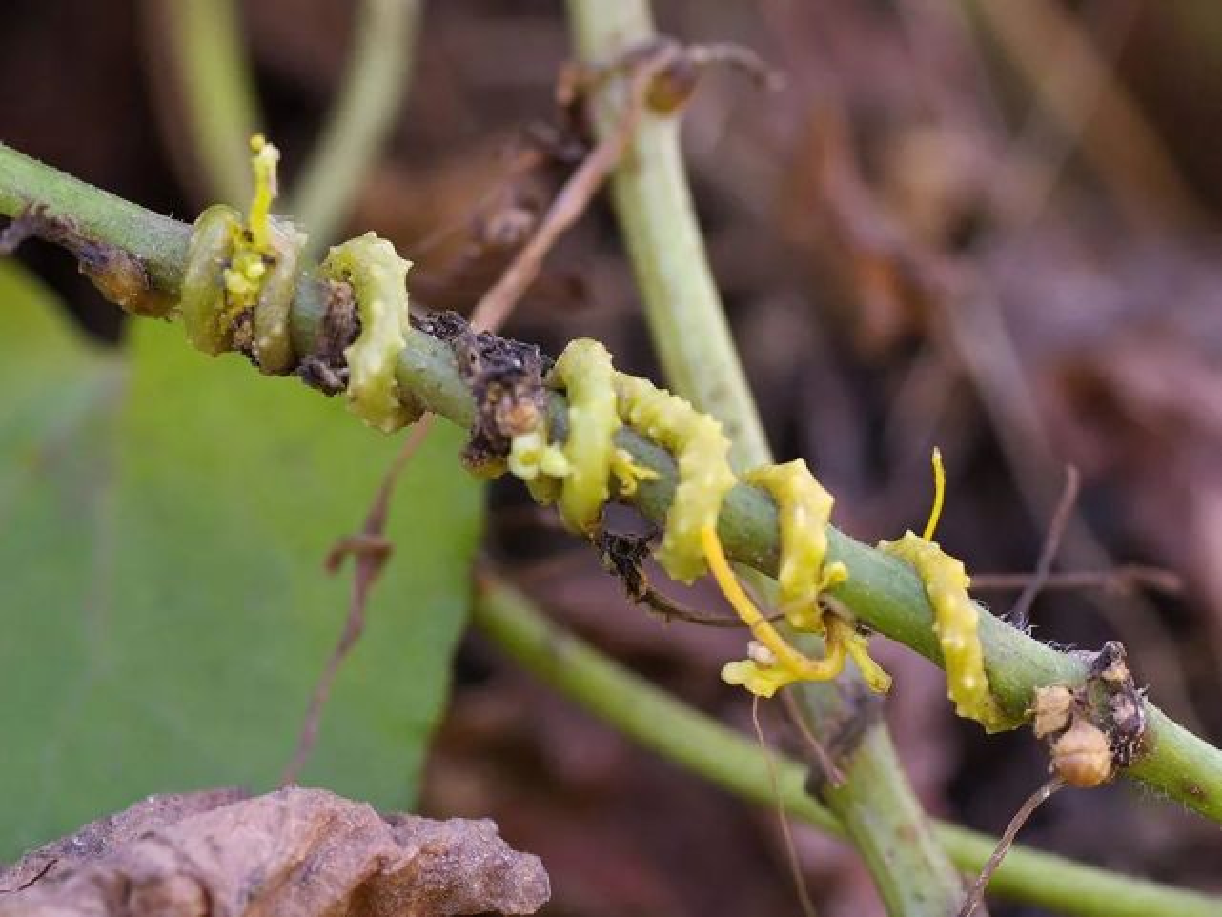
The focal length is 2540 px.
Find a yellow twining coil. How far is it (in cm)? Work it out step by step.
Position in the image: (696, 511)
Opposite edges: (551, 378), (887, 687)
Size in pixels = sqrt((887 - 551)^2 + (687 - 378)^2) = 456 px
True size: about 1.9 cm
Depth = focal length * true size / size in pixels = 2540 * 1.9 / 456 = 10.6 cm
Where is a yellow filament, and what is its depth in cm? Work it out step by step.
Position in the image: (778, 645)
Opposite edges: (700, 542), (885, 689)
Size in pixels = sqrt((885 - 700)^2 + (689 - 542)^2) = 236 px
True size: about 1.0 cm
Depth = focal length * true size / size in pixels = 2540 * 1.0 / 236 = 10.8 cm
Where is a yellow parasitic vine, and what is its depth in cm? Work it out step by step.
Position in the image: (586, 458)
Opposite edges: (197, 235), (1009, 721)
Size in pixels = sqrt((1009 - 197)^2 + (721 - 235)^2) = 946 px
True size: about 4.0 cm
Depth = focal length * true size / size in pixels = 2540 * 4.0 / 946 = 10.7 cm
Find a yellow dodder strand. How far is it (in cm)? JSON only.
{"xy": [692, 468], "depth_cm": 10.5}
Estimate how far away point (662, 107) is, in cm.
15.5
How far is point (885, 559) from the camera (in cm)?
10.9
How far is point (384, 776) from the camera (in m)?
0.14
